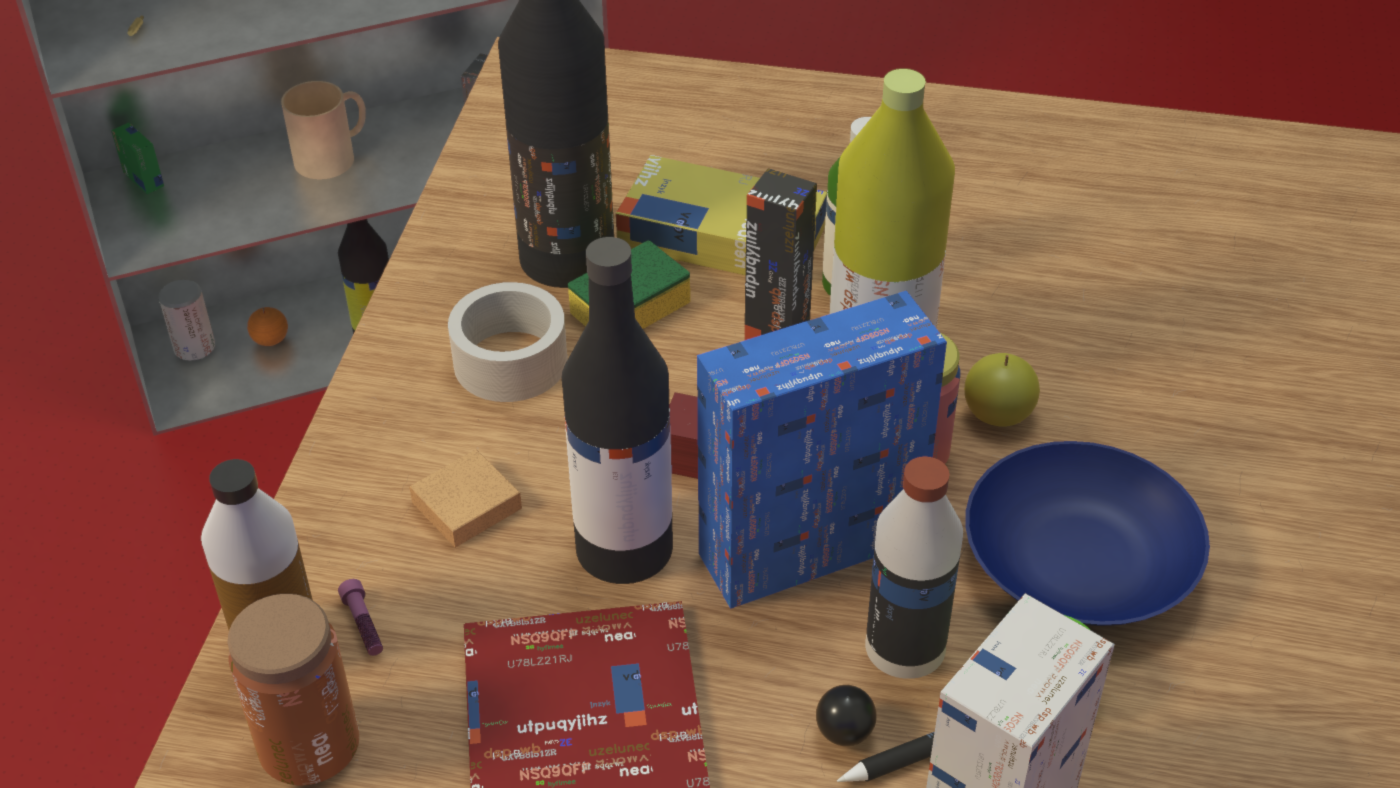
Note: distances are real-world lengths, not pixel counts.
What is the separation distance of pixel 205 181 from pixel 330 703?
5.504ft

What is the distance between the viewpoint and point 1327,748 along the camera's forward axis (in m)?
1.276

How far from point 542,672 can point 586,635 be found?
0.148 feet

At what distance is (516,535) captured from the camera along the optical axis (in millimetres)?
1419

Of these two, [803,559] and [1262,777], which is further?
[803,559]

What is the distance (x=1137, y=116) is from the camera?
1.804m

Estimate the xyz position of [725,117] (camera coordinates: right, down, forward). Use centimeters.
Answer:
(2.5, -27.6, 180.6)

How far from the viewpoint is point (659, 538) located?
53.79 inches

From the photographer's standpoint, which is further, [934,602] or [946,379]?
[946,379]

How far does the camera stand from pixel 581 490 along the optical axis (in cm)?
132.6

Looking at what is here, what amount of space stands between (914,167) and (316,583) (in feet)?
1.811

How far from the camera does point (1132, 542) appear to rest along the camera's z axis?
4.611 ft

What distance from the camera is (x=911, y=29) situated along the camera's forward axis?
3571mm

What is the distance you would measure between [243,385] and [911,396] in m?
1.802

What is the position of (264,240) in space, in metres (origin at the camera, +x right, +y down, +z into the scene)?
(-0.632, -0.223, 2.626)

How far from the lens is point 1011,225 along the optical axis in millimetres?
1685

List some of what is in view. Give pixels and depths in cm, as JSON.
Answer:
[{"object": "bottle", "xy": [914, 574], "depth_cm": 123.7}, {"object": "bowl", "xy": [1087, 532], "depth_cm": 141.3}]

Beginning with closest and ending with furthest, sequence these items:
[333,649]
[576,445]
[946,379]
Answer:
[333,649] < [576,445] < [946,379]
